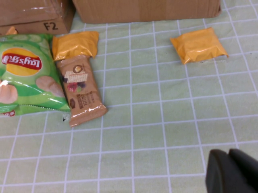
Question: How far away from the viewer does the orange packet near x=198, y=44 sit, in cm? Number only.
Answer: 41.4

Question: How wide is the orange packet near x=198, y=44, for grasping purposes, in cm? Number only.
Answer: 7.3

